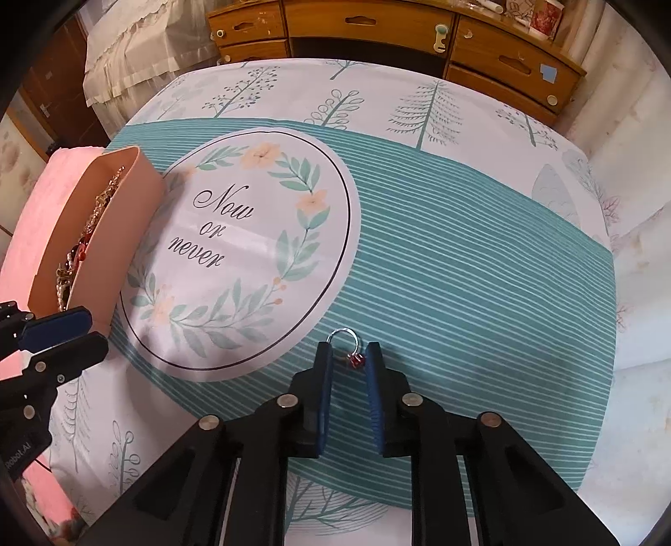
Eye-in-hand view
The distance from the camera to the spot at pixel 302,111 comes out to 19.1cm.
Of the spot at pixel 318,451 and the spot at pixel 499,362, the one with the larger depth is the spot at pixel 499,362.
The distance from the camera to the spot at pixel 321,128 is 18.3cm.
The z-distance from the camera to the spot at pixel 156,211 is 16.5cm.
From where the picture was taken, the spot at pixel 459,374 is about 12.4cm away.
